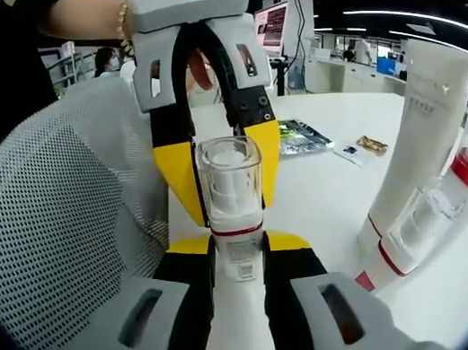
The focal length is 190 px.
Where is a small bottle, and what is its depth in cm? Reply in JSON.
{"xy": [228, 161], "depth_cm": 8.2}
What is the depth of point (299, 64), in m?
3.634
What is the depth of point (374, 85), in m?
2.018
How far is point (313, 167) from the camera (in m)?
0.273
